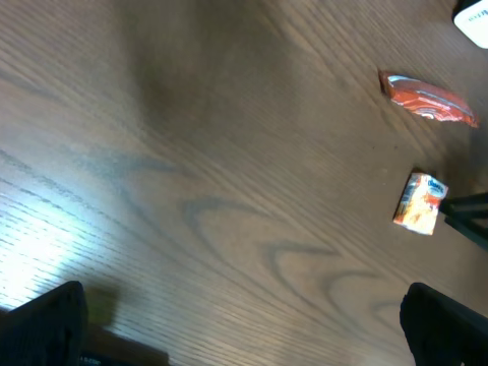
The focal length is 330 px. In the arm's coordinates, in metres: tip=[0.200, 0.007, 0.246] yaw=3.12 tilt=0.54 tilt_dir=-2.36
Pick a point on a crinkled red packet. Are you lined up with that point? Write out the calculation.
Crinkled red packet: pixel (434, 103)
Where the gripper would land: (142, 197)
Gap right in the image ≈ 0.370 m
Gap up in the image ≈ 0.117 m
Image right, in the arm's axes = (cos(yaw), sin(yaw)) = (cos(3.12), sin(3.12)) = (-1.000, 0.022)
Image up, in the arm's axes = (-sin(yaw), cos(yaw)) = (-0.022, -1.000)
Move = gap right * image right + gap up * image up = 0.370 * (-1.000, 0.022) + 0.117 * (-0.022, -1.000) = (-0.373, -0.109) m
Goal = tip + move = (0.200, 0.007) + (-0.373, -0.109) = (-0.173, -0.102) m
Length of the move = sqrt((-0.373)^2 + (-0.109)^2) = 0.389 m
Lined up (within 0.02 m)? 0.389 >= 0.02, so no
